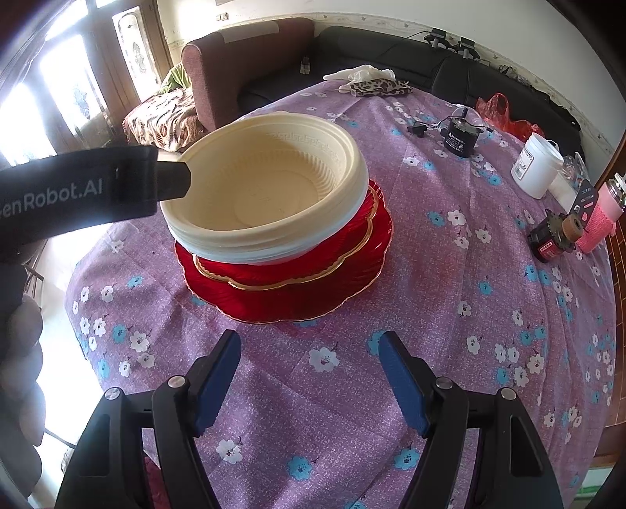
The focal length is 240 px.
leopard pouch visible?
=> Yep
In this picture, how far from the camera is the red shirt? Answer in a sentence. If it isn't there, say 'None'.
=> None
